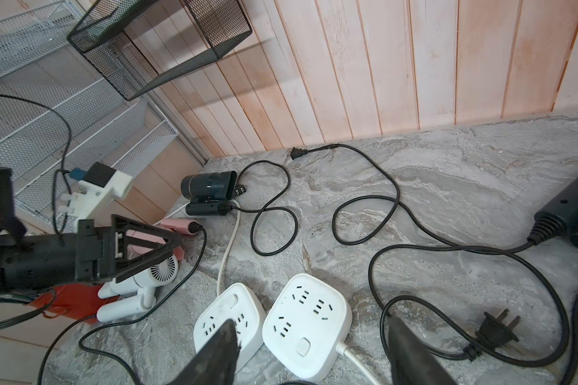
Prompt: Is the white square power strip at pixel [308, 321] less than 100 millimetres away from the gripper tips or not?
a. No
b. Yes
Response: a. No

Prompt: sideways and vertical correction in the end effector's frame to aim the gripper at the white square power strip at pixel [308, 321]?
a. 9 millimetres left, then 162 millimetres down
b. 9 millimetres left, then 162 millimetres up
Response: a. 9 millimetres left, then 162 millimetres down

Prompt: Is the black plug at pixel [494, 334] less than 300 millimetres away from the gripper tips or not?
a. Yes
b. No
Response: a. Yes

